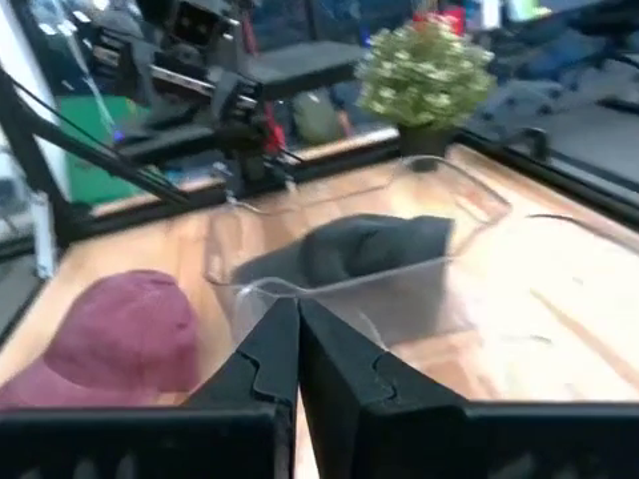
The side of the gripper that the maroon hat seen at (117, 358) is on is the left.
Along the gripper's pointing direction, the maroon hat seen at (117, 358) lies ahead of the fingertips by 0.233 m.
